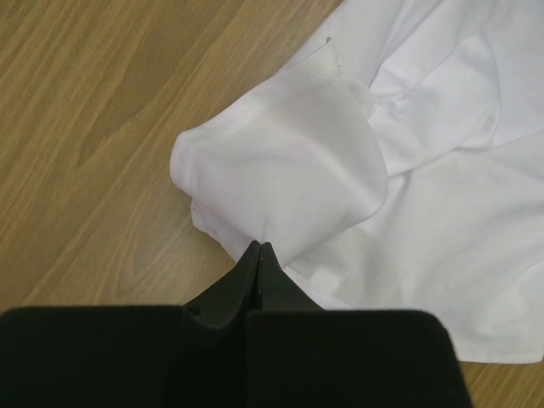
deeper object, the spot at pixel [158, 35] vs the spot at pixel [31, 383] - The spot at pixel [158, 35]
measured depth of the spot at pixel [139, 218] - 0.255 m
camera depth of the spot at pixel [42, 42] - 0.237 m
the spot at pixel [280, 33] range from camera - 0.257 m
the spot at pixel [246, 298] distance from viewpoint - 0.086 m
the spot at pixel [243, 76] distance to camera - 0.256 m
